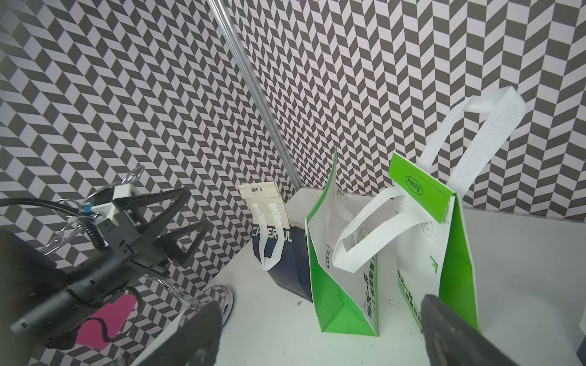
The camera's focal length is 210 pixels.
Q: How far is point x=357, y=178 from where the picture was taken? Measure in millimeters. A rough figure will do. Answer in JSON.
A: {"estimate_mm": 674}
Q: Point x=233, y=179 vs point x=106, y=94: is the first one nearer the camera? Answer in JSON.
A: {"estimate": false}
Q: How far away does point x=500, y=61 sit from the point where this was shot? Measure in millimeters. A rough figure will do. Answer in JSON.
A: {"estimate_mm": 334}
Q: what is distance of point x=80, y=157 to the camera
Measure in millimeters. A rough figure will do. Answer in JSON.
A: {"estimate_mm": 448}
